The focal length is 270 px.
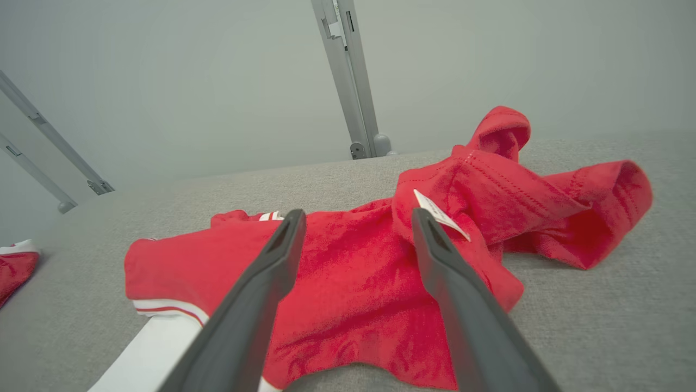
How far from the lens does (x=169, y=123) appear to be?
0.737 metres

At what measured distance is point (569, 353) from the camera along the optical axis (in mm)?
143

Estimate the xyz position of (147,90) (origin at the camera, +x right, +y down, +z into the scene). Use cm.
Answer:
(-52.0, -27.1, 68.0)

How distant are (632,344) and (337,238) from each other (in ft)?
0.585

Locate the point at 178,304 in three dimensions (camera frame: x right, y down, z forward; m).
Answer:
(-0.131, 0.084, 0.203)

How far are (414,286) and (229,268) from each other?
126 millimetres

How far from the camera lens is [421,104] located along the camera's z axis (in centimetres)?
59.0

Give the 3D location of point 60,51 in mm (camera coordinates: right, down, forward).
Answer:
(-743, -370, 646)

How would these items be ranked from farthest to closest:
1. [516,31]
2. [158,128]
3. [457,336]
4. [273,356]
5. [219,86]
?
[158,128], [219,86], [516,31], [273,356], [457,336]

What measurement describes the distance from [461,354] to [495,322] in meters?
0.012

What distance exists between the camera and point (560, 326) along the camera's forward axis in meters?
0.154

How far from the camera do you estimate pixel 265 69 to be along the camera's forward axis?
592mm

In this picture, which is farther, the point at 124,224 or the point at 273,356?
the point at 124,224

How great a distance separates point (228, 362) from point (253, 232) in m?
0.151

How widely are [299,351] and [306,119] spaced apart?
0.575 meters

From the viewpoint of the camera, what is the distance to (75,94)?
2.391ft

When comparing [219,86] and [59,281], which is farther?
[219,86]

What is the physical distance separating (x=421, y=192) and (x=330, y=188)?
6.52 inches

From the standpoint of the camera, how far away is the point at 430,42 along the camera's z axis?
0.508m

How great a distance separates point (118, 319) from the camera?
237 millimetres

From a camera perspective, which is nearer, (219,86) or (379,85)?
(379,85)

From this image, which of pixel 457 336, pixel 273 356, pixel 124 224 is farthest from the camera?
pixel 124 224

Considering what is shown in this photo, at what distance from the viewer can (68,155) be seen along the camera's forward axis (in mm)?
889
